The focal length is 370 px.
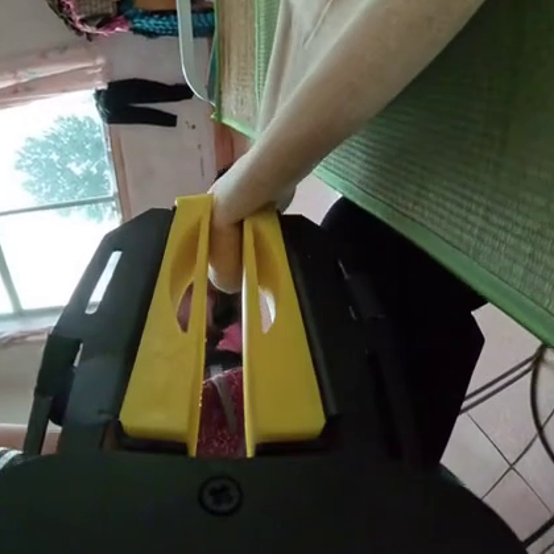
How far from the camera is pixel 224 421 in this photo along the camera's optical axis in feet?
3.68

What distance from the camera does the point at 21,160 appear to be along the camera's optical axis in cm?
345.3

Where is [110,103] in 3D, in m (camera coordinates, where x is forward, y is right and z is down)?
(3.263, -1.711, -1.769)

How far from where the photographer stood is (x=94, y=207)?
4.14 m

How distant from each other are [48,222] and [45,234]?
0.606 feet

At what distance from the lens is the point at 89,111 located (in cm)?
340.5

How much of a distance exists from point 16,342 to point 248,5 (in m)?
5.42

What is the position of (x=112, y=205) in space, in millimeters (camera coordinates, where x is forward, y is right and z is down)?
(4197, -2026, -853)

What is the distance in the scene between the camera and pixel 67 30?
268.0cm

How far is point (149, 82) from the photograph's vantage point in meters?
3.33

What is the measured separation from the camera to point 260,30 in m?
0.65

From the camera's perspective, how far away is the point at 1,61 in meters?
2.58

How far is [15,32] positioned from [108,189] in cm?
212.7

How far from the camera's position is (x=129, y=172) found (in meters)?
3.88

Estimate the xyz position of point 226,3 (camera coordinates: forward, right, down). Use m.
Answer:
(0.805, -0.116, -0.727)
